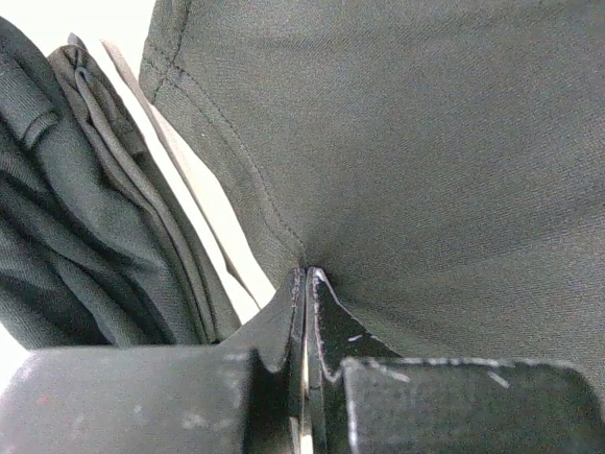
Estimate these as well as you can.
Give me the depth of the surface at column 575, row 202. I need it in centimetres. 8.5
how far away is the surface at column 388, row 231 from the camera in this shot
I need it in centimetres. 11.8
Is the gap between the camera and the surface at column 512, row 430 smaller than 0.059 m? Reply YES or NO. YES
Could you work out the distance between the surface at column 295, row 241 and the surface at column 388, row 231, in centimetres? 3.9
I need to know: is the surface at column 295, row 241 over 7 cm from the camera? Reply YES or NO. YES
